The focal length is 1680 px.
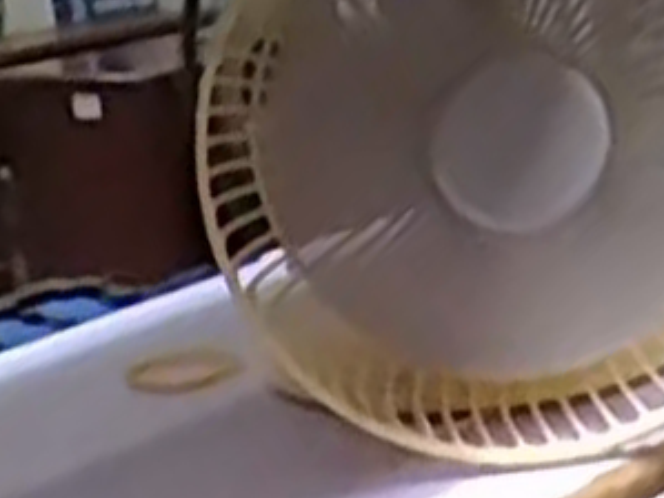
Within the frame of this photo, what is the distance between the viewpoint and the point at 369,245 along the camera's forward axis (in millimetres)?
556

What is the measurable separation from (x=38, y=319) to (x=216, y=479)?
0.45m

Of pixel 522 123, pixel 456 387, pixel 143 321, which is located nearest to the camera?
pixel 522 123

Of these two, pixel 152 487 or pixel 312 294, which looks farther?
pixel 152 487

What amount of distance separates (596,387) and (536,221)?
74 millimetres

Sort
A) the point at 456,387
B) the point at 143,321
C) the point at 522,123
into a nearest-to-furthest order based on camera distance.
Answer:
the point at 522,123
the point at 456,387
the point at 143,321

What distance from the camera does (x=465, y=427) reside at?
56.2 centimetres

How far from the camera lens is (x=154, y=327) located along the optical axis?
66.3cm

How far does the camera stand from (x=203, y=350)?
0.66 metres

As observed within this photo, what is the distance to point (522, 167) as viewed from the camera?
51.5cm

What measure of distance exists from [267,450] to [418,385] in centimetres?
11.5

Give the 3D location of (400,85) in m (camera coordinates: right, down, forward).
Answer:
(0.024, -0.056, 0.578)

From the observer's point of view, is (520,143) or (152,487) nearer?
(520,143)

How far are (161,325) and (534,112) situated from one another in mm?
213

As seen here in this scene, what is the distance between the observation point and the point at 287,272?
565 millimetres

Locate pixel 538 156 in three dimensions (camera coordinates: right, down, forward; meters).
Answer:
(0.062, -0.028, 0.515)

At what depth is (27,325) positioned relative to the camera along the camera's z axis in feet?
3.57

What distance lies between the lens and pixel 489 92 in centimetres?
50.8

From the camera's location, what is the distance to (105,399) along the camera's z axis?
0.68 m

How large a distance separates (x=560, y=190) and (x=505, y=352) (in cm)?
8.6

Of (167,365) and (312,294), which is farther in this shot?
(167,365)

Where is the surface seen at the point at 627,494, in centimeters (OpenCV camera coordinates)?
(9.3, 7.7, 54.1)
